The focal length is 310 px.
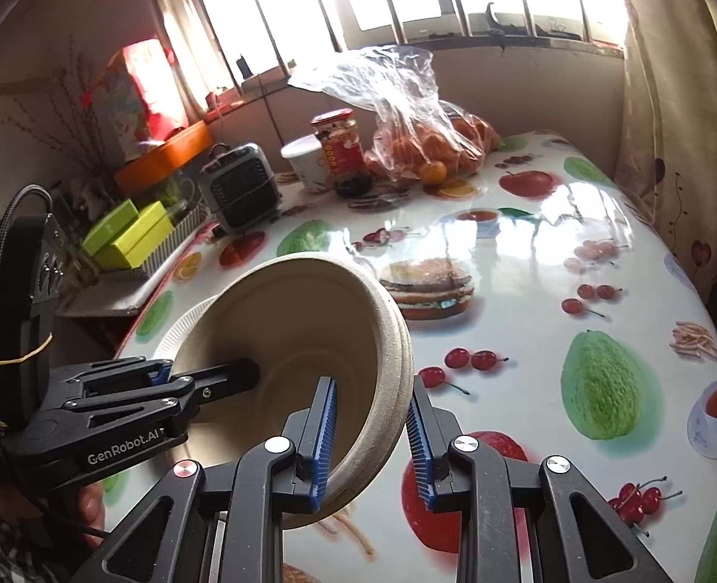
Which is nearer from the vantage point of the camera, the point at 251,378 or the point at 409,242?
the point at 251,378

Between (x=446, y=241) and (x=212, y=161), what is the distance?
0.375 metres

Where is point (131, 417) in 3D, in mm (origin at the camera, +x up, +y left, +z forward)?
(-47, 88, 87)

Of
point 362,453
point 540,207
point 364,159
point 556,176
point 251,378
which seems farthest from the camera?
point 364,159

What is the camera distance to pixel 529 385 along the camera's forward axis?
0.186m

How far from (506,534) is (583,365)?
0.195 metres

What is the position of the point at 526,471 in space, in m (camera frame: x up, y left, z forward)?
(-0.049, -0.046, 0.065)

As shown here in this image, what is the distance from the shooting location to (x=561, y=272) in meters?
0.246

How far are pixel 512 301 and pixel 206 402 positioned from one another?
0.793 feet

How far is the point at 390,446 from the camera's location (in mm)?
88

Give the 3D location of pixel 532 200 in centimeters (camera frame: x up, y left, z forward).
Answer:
(12.0, -22.3, 33.9)

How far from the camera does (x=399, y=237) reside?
355mm

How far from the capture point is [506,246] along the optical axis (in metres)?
0.293

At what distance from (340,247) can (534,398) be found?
273 mm

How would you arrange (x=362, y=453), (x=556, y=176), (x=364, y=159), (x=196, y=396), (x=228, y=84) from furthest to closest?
1. (x=228, y=84)
2. (x=364, y=159)
3. (x=556, y=176)
4. (x=196, y=396)
5. (x=362, y=453)

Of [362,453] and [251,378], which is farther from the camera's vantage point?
[251,378]

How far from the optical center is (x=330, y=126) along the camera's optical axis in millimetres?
396

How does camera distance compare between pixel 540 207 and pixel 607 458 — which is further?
pixel 540 207

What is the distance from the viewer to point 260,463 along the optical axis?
6.8cm

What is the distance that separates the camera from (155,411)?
96 millimetres

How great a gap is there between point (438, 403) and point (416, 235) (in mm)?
206

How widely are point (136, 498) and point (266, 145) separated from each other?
785mm

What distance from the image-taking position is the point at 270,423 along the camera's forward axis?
0.516 ft
